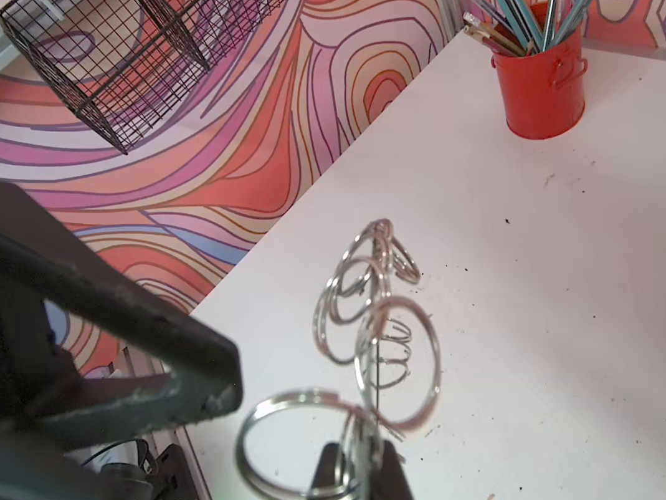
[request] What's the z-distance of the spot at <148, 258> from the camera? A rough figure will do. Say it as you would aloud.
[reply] Six hundred thirty-three millimetres
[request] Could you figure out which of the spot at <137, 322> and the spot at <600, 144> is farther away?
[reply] The spot at <600, 144>
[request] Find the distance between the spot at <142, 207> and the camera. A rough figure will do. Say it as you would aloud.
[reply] Five hundred ninety-seven millimetres
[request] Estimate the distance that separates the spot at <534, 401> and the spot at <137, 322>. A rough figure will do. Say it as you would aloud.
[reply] Three hundred seventy millimetres
